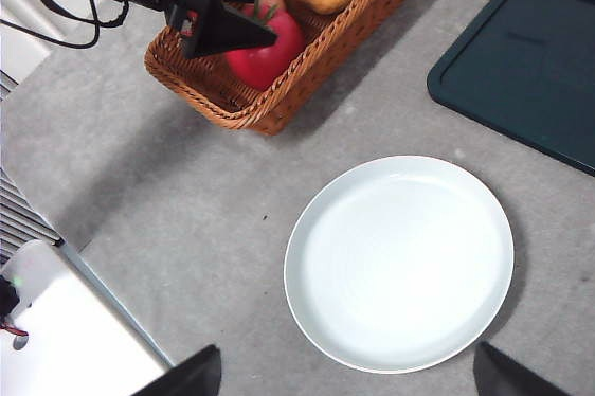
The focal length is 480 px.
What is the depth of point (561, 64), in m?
0.417
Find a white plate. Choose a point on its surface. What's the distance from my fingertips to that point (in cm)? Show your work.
Where the fingertips would meet: pixel (351, 358), depth ≈ 12.3 cm
White plate: pixel (399, 262), depth ≈ 39.0 cm
Ahead = object depth − fingertip depth = 39.0 − 12.3 = 26.7 cm
Right of the fingertips ≈ 4.2 cm
Down from the fingertips ≈ -1.5 cm
Straight-line distance = √(ahead² + right² + down²) = √(26.7² + 4.2² + (-1.5)²) = 27.1 cm
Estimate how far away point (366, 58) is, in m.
0.496
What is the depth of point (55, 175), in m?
0.578
